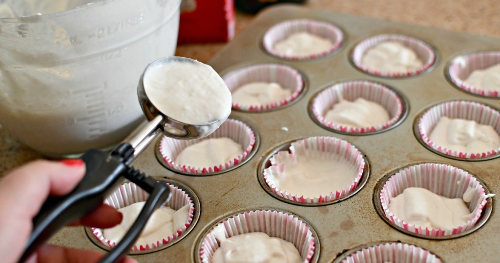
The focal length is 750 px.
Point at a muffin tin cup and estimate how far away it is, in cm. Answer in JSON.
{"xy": [263, 225], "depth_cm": 45.7}
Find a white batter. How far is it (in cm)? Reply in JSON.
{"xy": [313, 175], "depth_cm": 50.3}
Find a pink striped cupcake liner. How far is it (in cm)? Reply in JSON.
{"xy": [438, 186], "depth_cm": 48.4}
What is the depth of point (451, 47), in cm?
60.0
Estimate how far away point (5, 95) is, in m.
0.458
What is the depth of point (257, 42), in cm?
62.5
